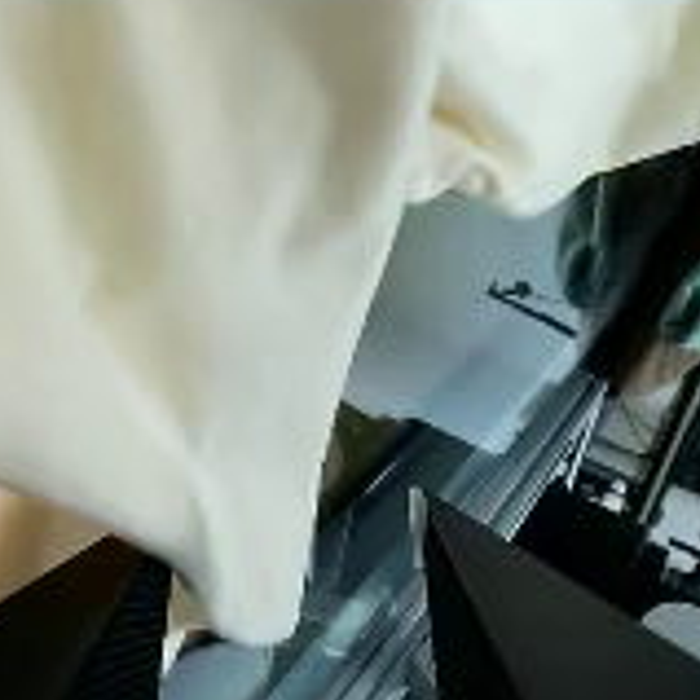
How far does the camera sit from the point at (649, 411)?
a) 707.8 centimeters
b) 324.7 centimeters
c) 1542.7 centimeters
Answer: b)
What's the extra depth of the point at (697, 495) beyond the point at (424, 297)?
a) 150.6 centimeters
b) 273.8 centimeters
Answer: b)
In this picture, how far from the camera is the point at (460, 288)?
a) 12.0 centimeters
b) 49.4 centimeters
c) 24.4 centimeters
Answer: b)
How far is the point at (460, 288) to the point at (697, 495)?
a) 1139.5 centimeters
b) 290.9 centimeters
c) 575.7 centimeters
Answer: b)
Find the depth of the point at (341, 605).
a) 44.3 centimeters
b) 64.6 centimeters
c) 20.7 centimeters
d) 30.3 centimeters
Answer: a)
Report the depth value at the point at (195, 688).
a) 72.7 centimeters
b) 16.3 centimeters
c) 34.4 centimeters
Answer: c)
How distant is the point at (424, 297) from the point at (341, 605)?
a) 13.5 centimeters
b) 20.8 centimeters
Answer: a)
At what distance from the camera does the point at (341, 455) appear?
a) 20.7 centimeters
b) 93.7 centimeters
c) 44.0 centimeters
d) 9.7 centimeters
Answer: c)
